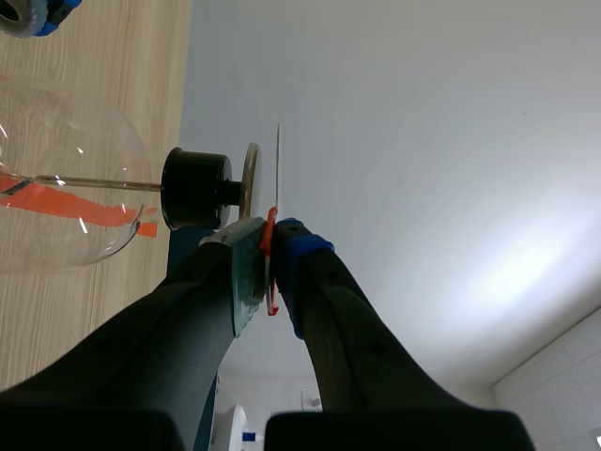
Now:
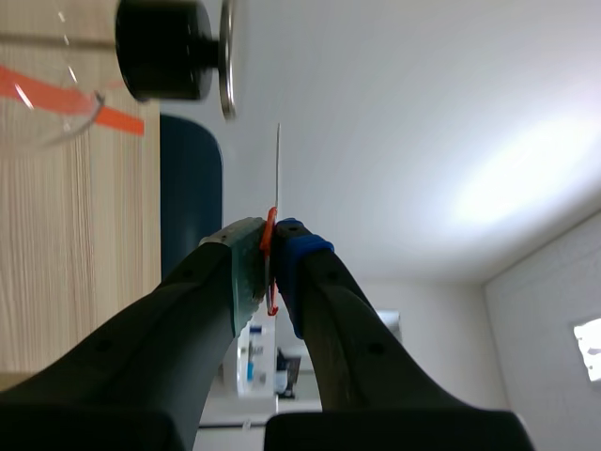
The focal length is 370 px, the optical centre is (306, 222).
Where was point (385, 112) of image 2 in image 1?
[381, 210]
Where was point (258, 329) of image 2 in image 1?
[252, 434]
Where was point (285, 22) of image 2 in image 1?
[288, 133]
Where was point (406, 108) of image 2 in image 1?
[400, 207]
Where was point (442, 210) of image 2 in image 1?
[442, 305]
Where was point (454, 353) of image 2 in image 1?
out of view
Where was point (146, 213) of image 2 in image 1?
hidden
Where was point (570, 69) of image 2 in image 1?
[548, 174]
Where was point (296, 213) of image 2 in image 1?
hidden
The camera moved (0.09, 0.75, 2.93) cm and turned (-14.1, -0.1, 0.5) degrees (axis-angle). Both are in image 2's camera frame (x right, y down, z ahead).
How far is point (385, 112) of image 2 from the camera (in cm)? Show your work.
In image 1: (381, 210)
Lens distortion: small
With the camera's turn undone = (381, 210) rotated by (14.1, 0.1, -0.5) degrees = (384, 115)
Disparity in y = 115 - 112 = 3 px, too small to triangulate
Depth: about 131.0 cm
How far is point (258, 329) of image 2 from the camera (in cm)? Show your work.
In image 1: (252, 434)
Lens distortion: small
With the camera's turn undone = (252, 434) rotated by (14.1, 0.1, -0.5) degrees = (259, 326)
Disparity in y = 326 - 329 = -3 px, too small to triangulate
Depth: about 272.6 cm
